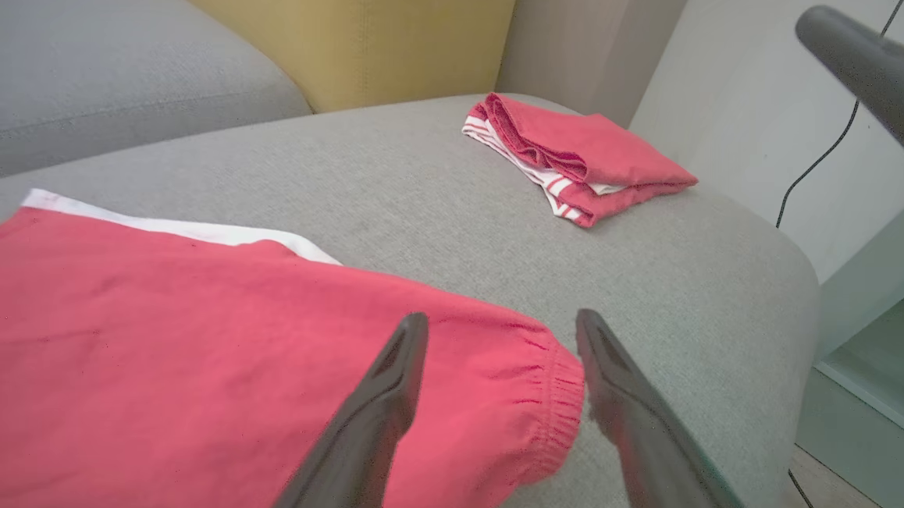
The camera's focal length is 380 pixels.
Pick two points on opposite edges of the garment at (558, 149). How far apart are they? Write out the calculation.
True span ≈ 17.2 cm
Edges: (486, 98), (635, 203)
Span in pixels = √((635 − 486)² + (203 − 98)²) = 182 px
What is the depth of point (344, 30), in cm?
46.8
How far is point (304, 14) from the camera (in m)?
0.48
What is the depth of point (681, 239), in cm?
35.2
